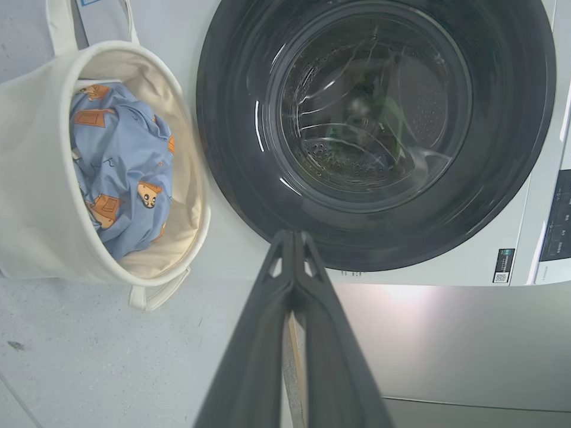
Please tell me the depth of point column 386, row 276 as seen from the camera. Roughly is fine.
0.53 m or so.
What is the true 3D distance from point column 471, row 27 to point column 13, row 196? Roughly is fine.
Somewhere around 0.57 m.
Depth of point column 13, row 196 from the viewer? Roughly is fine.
Roughly 0.32 m from the viewpoint.
